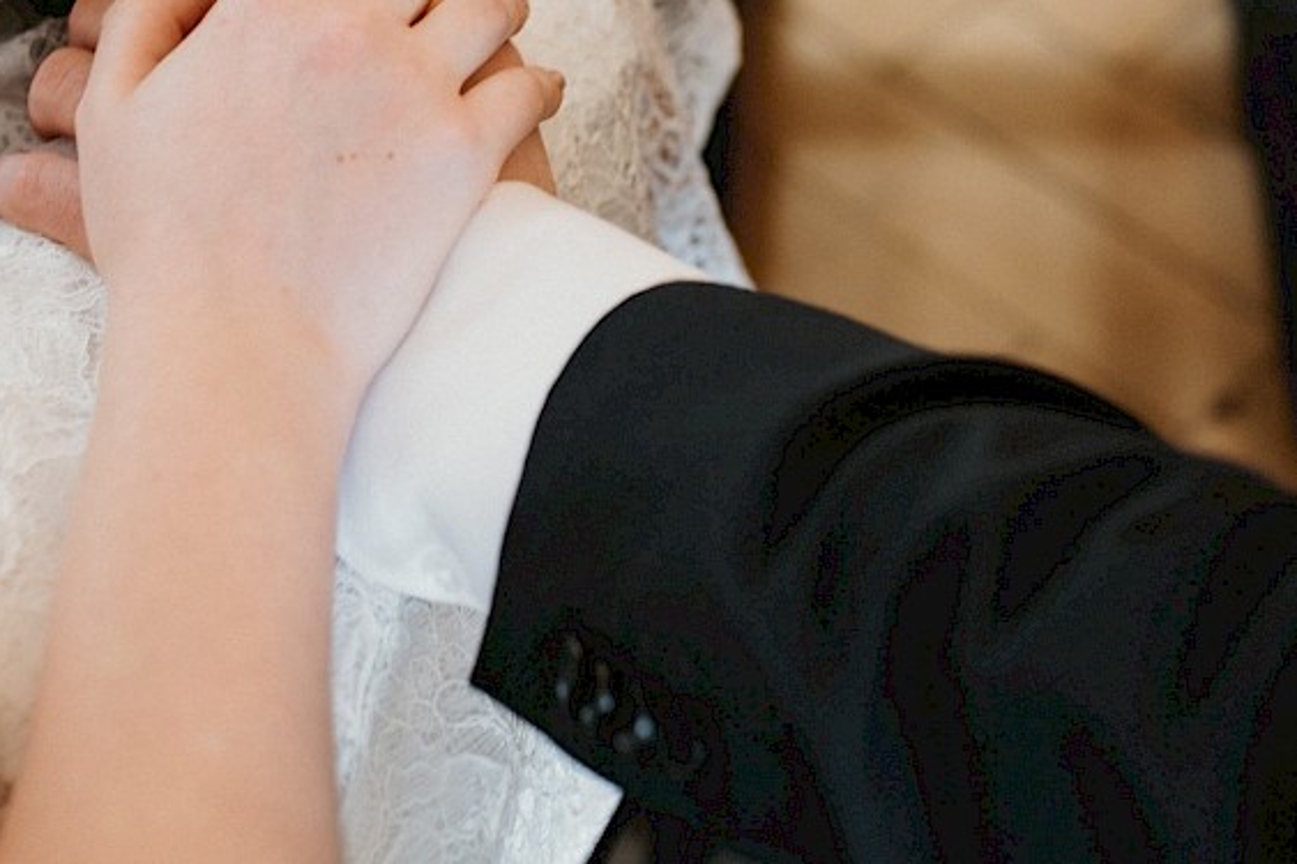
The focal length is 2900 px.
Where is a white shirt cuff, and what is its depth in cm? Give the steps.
Position in the image: (480, 390)
Opposite edges: (378, 579), (577, 210)
Size in pixels = sqrt((577 - 378)^2 + (579 - 210)^2) = 419 px
Real size ≈ 10.1 cm
Distance = focal length * real size / size in pixels = 2900 * 10.1 / 419 = 69.9 cm
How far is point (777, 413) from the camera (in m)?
0.665
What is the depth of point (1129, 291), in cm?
128.9
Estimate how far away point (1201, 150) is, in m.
1.345
